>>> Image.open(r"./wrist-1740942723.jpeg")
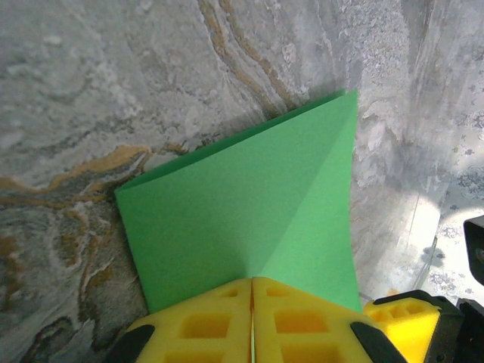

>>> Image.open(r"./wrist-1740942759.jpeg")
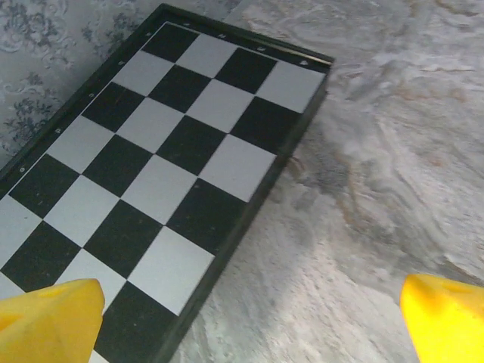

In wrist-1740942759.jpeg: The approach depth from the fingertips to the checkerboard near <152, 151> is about 14.0 cm.
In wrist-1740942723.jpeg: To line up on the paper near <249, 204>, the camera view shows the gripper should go up.
